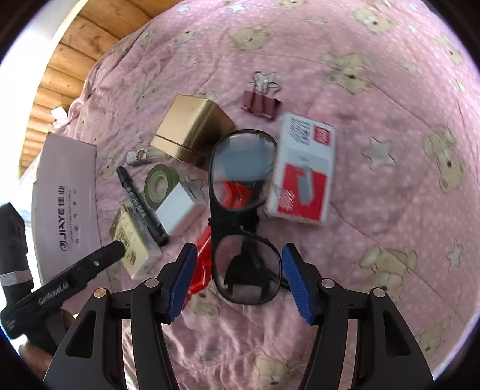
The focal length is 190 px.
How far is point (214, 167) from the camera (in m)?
0.14
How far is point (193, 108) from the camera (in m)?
0.13
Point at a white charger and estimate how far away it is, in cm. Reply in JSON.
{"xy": [184, 205], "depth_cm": 15.5}
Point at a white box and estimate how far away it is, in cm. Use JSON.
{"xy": [300, 188], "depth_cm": 11.0}
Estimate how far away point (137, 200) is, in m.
0.20
